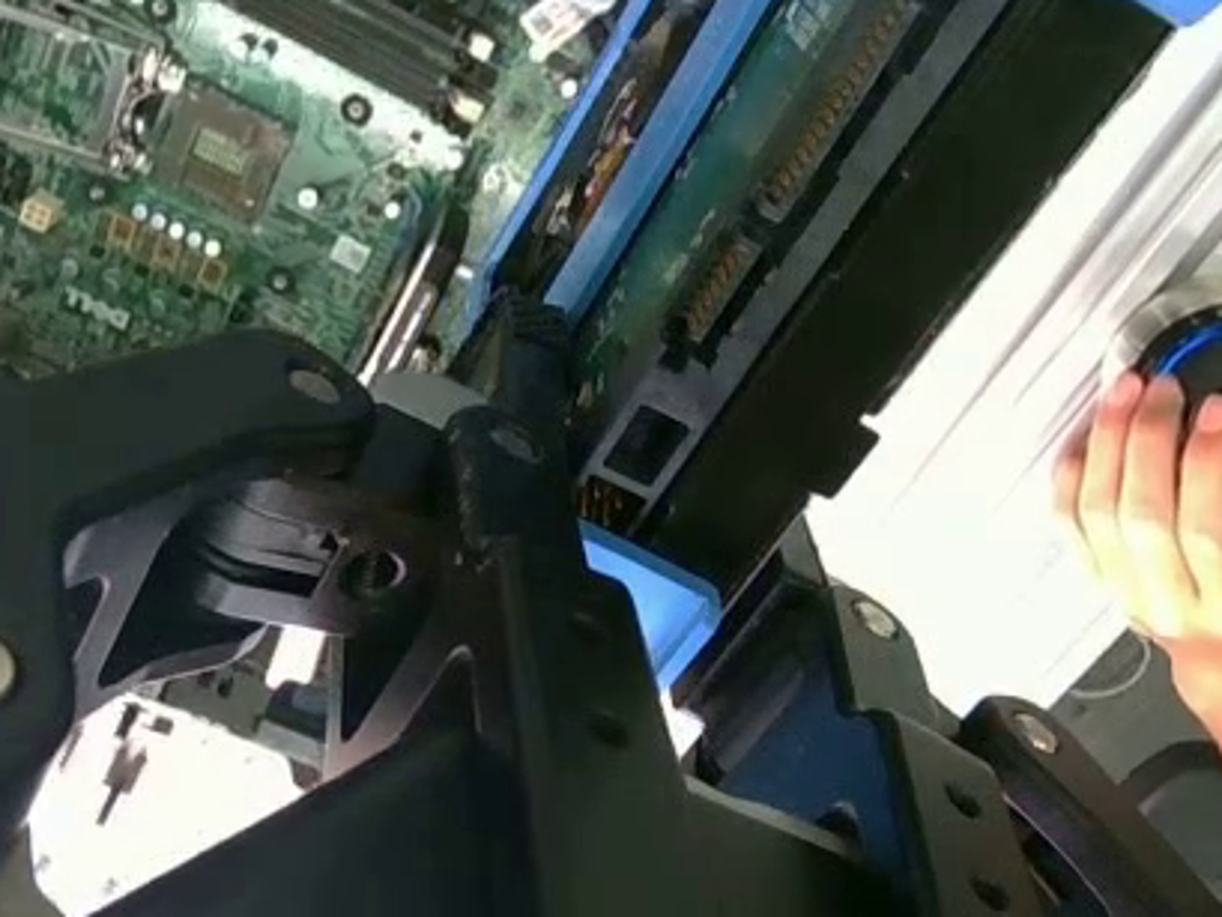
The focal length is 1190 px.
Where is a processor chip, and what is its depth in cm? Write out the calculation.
Position in the image: (228, 147)
Endpoints: (168, 127), (273, 177)
Span in pixels = √((273 − 168)² + (177 − 127)²) = 116 px
Physical span ≈ 4.1 cm
Distance from the camera = focal length × physical span / span in pixels = 1190 × 4.1 / 116 = 42.1 cm
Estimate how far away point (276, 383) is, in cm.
10.5
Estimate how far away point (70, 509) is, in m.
0.081
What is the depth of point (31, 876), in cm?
6.9
